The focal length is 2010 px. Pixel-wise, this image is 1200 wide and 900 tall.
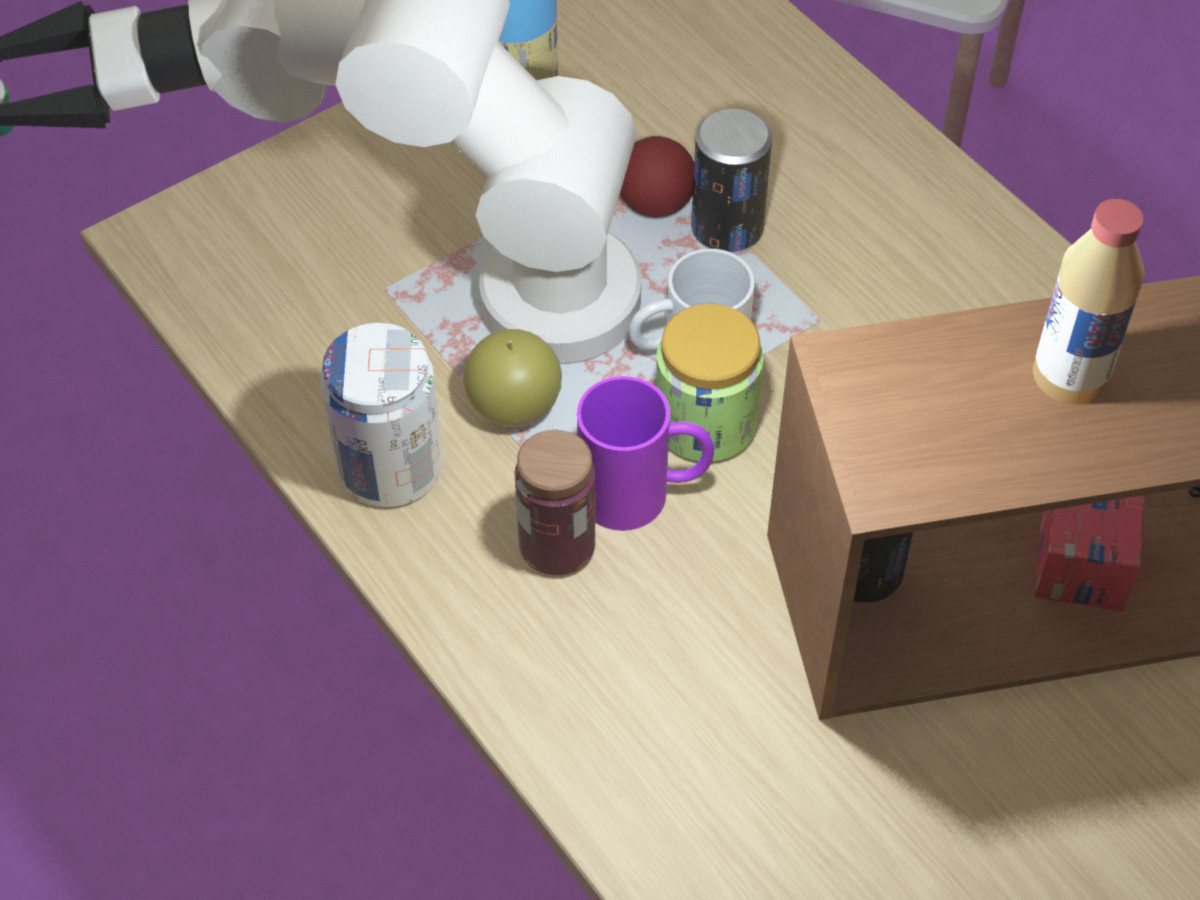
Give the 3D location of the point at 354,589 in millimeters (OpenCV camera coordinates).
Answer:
(-198, 112, 1621)

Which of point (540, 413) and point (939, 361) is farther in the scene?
point (540, 413)

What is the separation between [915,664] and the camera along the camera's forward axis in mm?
1553

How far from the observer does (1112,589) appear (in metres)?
1.557

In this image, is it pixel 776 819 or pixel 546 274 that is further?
pixel 546 274

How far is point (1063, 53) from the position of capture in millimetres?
3117

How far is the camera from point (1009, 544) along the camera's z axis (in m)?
1.617

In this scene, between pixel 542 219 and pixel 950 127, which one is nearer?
pixel 542 219

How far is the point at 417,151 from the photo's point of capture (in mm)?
1887

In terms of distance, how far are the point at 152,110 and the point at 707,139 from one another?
155.3 centimetres

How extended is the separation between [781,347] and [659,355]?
16.9cm

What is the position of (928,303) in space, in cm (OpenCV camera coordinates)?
(29.0, -12.9, 177.7)

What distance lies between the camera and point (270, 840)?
2348 millimetres

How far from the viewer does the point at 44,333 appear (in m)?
2.795

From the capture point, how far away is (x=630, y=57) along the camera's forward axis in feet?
6.433

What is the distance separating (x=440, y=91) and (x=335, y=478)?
346 mm

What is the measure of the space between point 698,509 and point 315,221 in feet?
1.528
